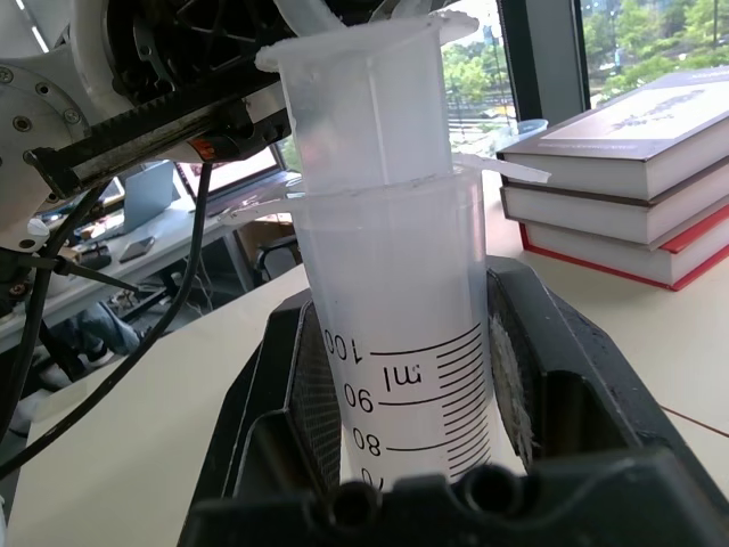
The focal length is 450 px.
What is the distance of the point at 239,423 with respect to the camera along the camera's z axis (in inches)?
2.46

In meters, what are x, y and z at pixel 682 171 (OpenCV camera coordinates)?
(0.256, -0.080, 0.352)

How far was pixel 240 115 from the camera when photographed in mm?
108

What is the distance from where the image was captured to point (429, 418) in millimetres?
82

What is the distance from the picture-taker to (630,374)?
0.207 ft

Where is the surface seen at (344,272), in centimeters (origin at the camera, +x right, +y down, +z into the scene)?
(-0.2, 0.0, 7.5)

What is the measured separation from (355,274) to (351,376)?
2.0cm

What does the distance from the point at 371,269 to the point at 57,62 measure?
0.15 meters

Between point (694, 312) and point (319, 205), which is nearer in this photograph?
point (319, 205)

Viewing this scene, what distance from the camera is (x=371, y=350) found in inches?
3.07

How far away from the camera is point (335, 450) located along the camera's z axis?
78 millimetres

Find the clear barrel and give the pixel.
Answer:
[400, 341]

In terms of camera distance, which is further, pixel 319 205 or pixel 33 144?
pixel 33 144

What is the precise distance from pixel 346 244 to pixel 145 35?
0.271ft

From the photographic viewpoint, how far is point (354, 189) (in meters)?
0.07

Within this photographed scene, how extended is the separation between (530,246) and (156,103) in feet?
1.52

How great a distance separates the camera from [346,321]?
78 millimetres

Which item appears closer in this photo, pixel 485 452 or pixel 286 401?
pixel 286 401
